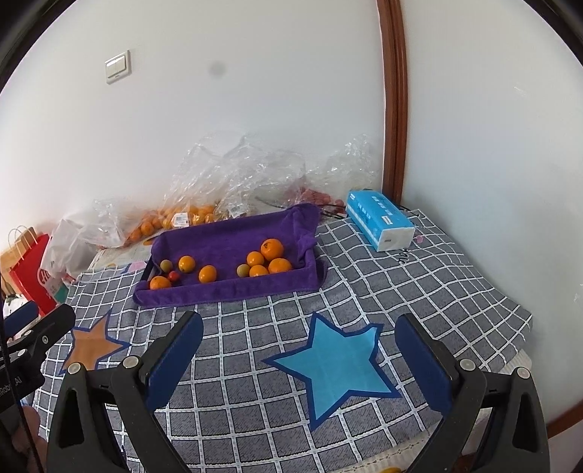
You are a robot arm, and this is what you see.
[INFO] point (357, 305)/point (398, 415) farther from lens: point (357, 305)
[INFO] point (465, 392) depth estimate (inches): 1.8
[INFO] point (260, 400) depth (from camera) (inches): 8.7
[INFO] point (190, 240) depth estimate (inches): 19.8
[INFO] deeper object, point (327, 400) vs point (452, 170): point (452, 170)
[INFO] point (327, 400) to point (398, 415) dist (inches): 3.5
